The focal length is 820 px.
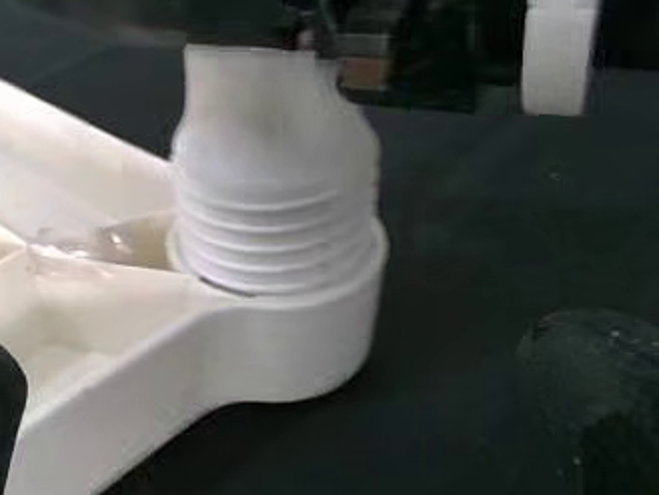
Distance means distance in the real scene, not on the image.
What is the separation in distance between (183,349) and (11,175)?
0.522 ft

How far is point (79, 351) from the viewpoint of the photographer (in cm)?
24.4

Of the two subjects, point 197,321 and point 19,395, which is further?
point 197,321

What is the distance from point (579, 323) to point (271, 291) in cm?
12.9

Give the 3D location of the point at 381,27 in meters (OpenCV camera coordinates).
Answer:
(0.008, -0.035, 0.135)

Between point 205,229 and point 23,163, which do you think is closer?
point 205,229

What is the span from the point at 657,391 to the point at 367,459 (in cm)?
16.2

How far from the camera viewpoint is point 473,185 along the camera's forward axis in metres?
0.35

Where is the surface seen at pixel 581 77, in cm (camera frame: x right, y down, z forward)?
(3.9, -2.6, 13.3)

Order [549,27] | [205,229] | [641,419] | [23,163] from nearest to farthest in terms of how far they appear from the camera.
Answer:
[641,419]
[549,27]
[205,229]
[23,163]

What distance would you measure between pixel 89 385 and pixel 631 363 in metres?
0.14

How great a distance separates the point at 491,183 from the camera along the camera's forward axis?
35.5 centimetres

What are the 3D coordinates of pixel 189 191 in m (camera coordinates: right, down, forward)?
(-0.036, -0.014, 0.208)

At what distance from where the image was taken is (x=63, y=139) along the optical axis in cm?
30.7

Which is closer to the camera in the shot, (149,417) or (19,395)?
(19,395)

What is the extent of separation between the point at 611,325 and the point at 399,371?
16.8 centimetres

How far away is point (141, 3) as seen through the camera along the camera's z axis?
0.15 meters

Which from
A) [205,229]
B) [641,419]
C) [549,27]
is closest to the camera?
[641,419]

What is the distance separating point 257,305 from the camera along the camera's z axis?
0.22 meters

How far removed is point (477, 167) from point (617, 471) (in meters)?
0.29

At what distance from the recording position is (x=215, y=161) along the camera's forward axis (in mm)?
198

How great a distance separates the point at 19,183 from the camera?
0.32 metres

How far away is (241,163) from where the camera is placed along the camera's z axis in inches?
7.71
